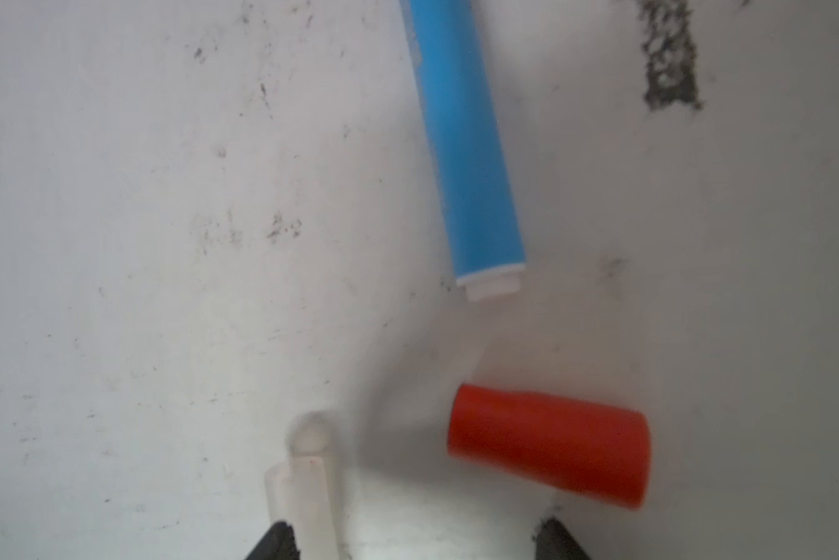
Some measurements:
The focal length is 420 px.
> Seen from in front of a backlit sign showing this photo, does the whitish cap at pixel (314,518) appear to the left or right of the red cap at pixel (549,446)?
left
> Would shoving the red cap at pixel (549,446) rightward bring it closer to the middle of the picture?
no
